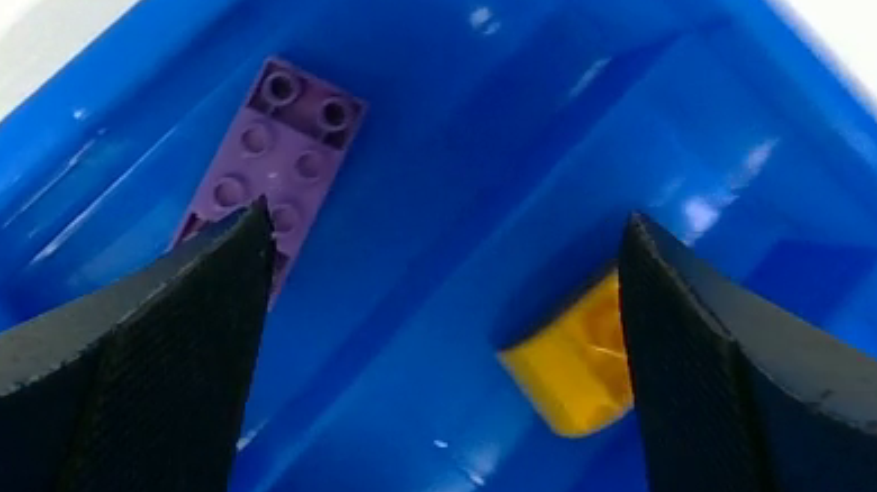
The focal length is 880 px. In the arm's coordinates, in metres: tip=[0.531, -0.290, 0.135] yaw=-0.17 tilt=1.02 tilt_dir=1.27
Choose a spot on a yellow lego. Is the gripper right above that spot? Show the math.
Yellow lego: pixel (572, 367)
Going straight down, the gripper lands at: (381, 225)
Error right in the image ≈ 0.054 m
Error up in the image ≈ -0.039 m
Image right, in the arm's axes = (cos(yaw), sin(yaw)) = (cos(-0.17), sin(-0.17)) = (0.986, -0.169)
Image up, in the arm's axes = (-sin(yaw), cos(yaw)) = (0.169, 0.986)
Move = error right * image right + error up * image up = 0.054 * (0.986, -0.169) + (-0.039) * (0.169, 0.986) = (0.047, -0.048) m
Target = tip + move = (0.531, -0.290) + (0.047, -0.048) = (0.578, -0.338) m
Length of the move = sqrt(0.047^2 + (-0.048)^2) = 0.067 m
Lined up (within 0.02 m)? 0.067 >= 0.02, so no
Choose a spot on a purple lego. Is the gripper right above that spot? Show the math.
Purple lego: pixel (286, 142)
Going straight down, the gripper lands at: (381, 225)
Error right in the image ≈ -0.028 m
Error up in the image ≈ 0.023 m
Image right, in the arm's axes = (cos(yaw), sin(yaw)) = (cos(-0.17), sin(-0.17)) = (0.986, -0.169)
Image up, in the arm's axes = (-sin(yaw), cos(yaw)) = (0.169, 0.986)
Move = error right * image right + error up * image up = -0.028 * (0.986, -0.169) + 0.023 * (0.169, 0.986) = (-0.024, 0.027) m
Target = tip + move = (0.531, -0.290) + (-0.024, 0.027) = (0.507, -0.263) m
Length of the move = sqrt((-0.024)^2 + 0.027^2) = 0.036 m
Lined up (within 0.02 m)? 0.036 >= 0.02, so no
